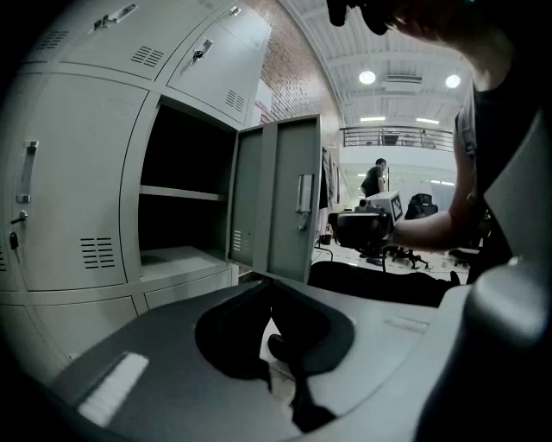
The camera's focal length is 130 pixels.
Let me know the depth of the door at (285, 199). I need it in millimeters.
335 mm
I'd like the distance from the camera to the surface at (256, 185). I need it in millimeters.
365 mm
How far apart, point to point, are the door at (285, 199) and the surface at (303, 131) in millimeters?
192 mm
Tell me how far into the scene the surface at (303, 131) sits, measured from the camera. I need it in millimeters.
304 mm
